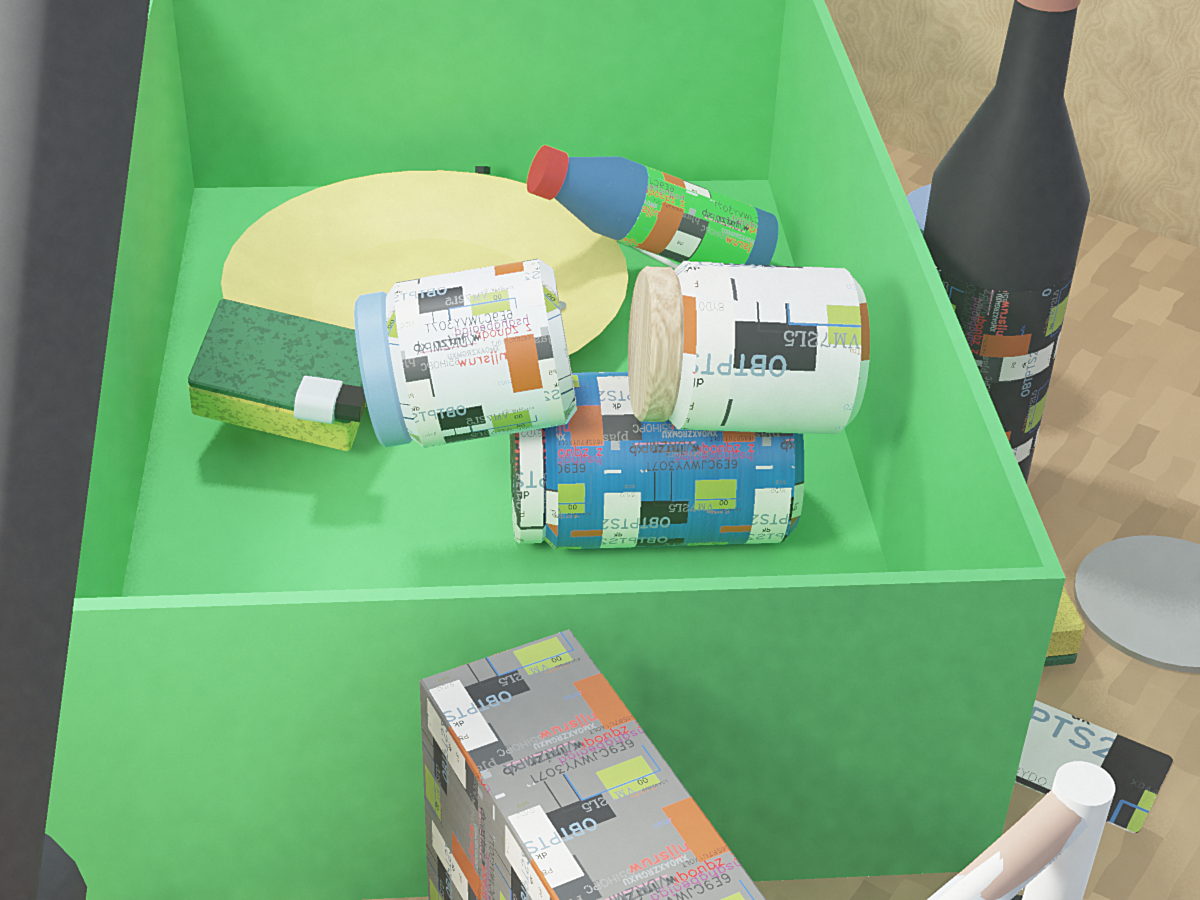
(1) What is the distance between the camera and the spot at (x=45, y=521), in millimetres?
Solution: The depth is 470 millimetres.
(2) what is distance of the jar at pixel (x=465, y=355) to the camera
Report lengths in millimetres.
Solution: About 837 millimetres from the camera.
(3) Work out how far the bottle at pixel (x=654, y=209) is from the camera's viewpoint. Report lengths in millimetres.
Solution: 1097 millimetres.
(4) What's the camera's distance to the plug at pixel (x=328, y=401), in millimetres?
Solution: That's 938 millimetres.
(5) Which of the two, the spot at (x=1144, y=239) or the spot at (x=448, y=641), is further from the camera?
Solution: The farther one is the spot at (x=1144, y=239).
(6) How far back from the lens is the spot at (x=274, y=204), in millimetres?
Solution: Approximately 1217 millimetres.
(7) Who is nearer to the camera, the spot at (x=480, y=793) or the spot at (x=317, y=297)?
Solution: The spot at (x=480, y=793).
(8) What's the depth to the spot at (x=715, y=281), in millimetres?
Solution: That's 847 millimetres.
